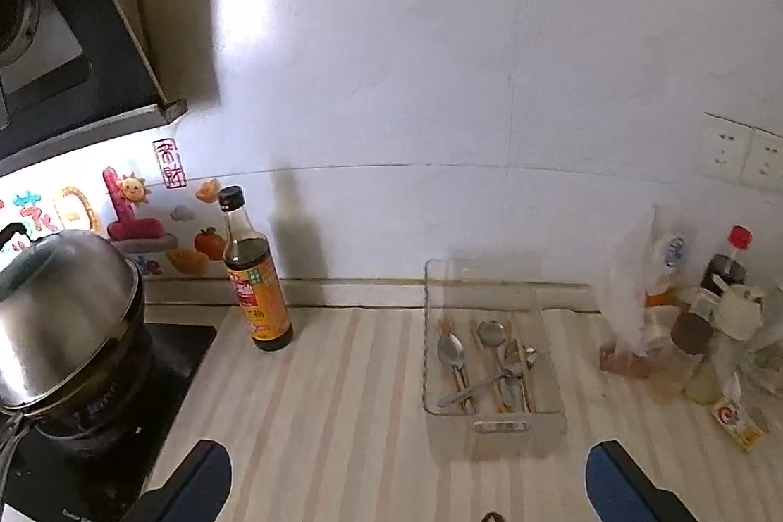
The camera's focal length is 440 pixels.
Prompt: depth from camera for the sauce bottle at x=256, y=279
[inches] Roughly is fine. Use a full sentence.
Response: The picture puts the sauce bottle at x=256, y=279 at a depth of 20 inches.

